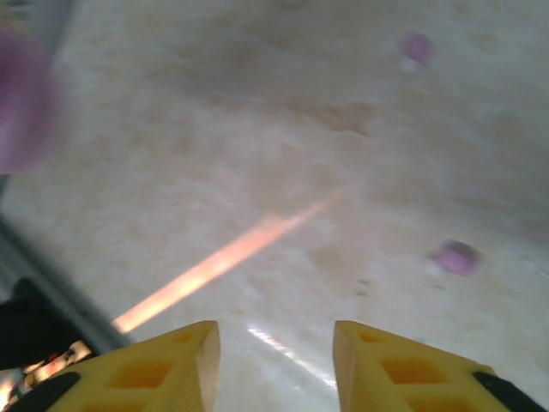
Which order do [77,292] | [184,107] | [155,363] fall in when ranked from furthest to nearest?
1. [77,292]
2. [184,107]
3. [155,363]

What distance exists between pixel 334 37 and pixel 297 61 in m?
0.038

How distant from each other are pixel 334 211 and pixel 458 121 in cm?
10.7

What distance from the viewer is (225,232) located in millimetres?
314

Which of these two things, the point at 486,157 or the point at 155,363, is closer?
the point at 155,363

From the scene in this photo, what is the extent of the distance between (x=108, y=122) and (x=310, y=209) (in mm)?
313

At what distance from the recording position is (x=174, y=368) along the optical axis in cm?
6.6

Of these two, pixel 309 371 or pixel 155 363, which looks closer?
pixel 155 363

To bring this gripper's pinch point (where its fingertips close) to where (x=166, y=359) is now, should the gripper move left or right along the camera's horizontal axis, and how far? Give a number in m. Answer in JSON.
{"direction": "left", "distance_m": 0.023}

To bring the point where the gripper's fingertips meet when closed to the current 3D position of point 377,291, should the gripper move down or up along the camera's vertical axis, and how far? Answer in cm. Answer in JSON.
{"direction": "down", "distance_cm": 2.3}

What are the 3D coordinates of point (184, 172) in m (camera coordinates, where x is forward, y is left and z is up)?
(0.353, 0.095, 0.038)

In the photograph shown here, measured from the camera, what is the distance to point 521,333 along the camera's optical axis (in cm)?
19.7

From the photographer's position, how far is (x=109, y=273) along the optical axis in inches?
15.09

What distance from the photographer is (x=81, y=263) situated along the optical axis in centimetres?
41.2

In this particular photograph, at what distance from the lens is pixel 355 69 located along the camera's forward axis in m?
0.278

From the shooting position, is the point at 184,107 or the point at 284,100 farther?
the point at 184,107

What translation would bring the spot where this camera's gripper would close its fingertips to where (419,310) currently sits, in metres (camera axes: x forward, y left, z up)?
(0.132, -0.096, -0.032)

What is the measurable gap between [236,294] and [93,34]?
0.453 metres

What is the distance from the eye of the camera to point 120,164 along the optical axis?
0.408 meters

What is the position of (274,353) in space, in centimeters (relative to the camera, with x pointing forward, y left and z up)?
(27.0, 0.0, -11.5)

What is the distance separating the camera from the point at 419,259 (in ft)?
0.757

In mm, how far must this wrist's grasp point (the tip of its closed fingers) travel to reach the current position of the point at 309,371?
184

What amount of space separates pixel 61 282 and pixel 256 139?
319mm

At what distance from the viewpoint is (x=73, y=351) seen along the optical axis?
379 millimetres

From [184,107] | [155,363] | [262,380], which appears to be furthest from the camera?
[184,107]

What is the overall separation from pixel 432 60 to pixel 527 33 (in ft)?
0.188

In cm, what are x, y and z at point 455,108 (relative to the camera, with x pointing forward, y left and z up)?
(23.6, -12.8, 7.1)
